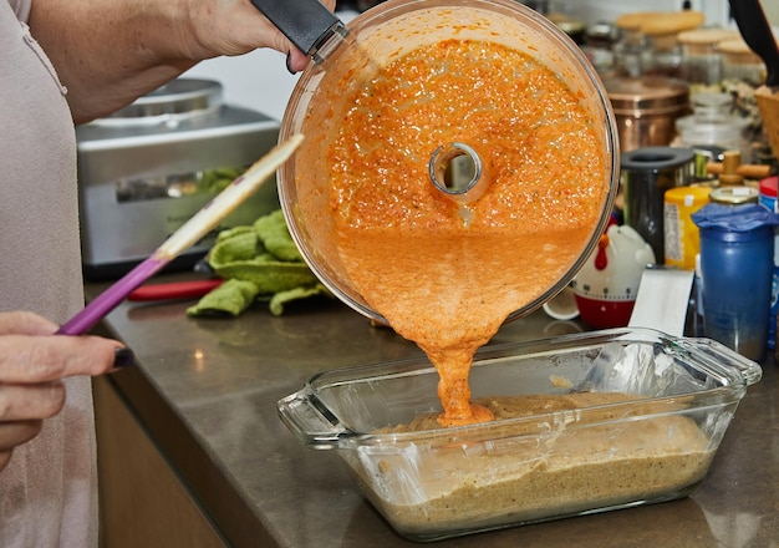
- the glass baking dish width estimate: 0.12 m.
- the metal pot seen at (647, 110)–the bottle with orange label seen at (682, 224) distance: 0.31 m.
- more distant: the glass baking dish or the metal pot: The metal pot.
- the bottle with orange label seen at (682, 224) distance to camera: 1.57 m.
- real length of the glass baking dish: 0.31 m.
